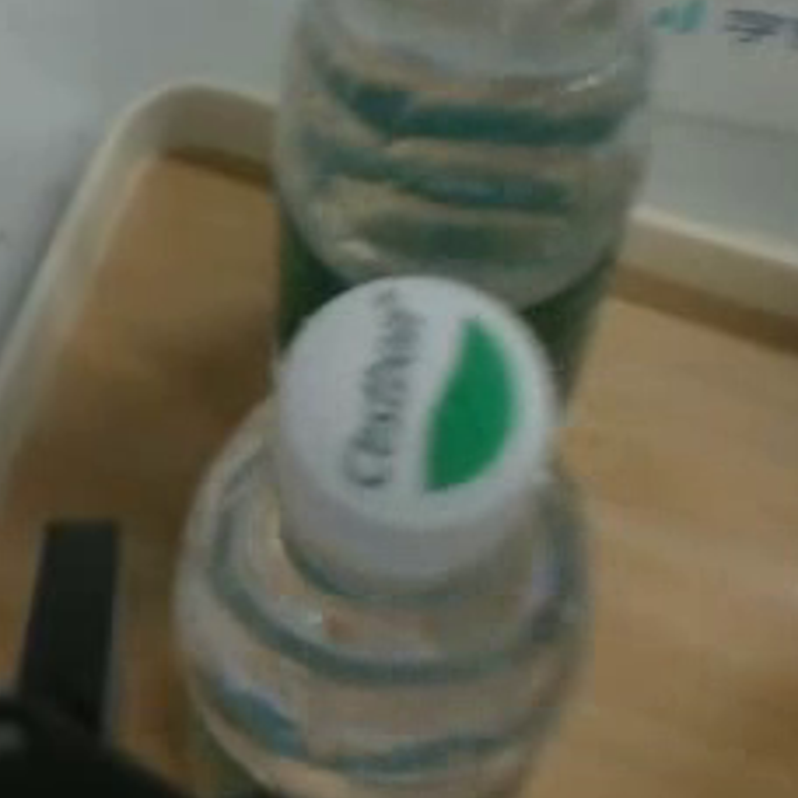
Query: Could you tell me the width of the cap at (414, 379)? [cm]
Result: 3.2
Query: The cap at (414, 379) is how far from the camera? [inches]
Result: 9.5
